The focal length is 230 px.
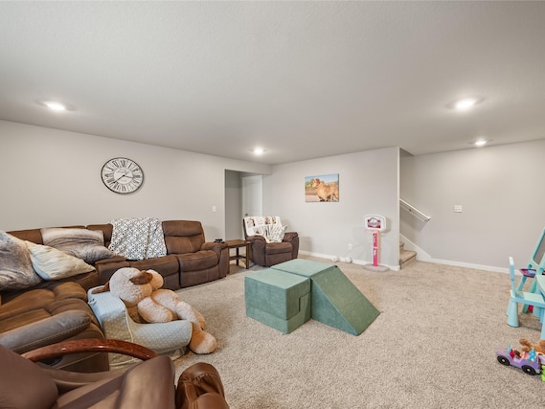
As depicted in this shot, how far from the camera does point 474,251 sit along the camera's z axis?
4177 mm

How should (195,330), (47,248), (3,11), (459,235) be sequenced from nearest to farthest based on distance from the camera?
(3,11) < (195,330) < (47,248) < (459,235)

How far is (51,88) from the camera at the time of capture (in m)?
2.17

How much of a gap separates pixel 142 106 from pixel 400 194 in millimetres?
5057

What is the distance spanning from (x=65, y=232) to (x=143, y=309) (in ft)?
6.30

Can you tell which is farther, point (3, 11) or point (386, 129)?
point (386, 129)

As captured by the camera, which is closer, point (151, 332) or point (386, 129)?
point (151, 332)

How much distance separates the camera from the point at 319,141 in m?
3.84

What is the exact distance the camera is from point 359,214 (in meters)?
4.72

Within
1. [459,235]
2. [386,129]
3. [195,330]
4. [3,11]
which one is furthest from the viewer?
[459,235]

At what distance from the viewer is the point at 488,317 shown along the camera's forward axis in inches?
92.6

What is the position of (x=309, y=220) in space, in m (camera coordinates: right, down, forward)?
(0.93, 0.39, 5.53)

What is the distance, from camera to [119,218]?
3897 mm

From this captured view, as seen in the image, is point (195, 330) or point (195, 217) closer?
point (195, 330)

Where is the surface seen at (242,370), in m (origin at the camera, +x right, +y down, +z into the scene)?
(-0.21, 1.23, 1.72)

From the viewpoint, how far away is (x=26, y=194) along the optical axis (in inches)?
125

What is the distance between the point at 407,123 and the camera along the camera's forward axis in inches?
114

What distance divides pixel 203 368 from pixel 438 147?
4.95 metres

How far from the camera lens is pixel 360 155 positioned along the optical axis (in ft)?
15.3

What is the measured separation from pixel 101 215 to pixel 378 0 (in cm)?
430

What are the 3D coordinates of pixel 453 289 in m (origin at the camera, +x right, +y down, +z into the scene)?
(2.59, 1.21, 3.15)

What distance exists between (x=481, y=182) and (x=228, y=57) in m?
4.88

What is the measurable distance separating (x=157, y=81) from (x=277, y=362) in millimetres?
2503
